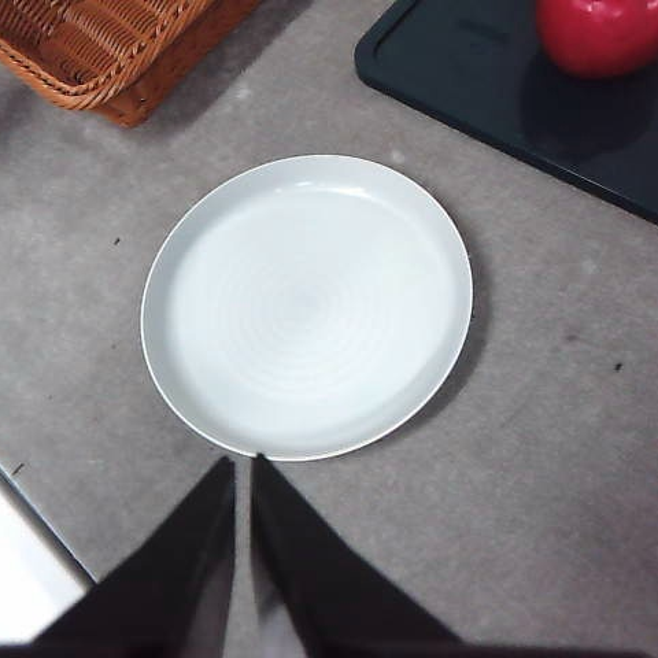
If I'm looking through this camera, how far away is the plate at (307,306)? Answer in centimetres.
36 centimetres

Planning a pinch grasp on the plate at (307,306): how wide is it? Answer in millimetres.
184 millimetres

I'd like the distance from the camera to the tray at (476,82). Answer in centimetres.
38 centimetres

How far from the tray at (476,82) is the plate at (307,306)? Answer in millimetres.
174 millimetres

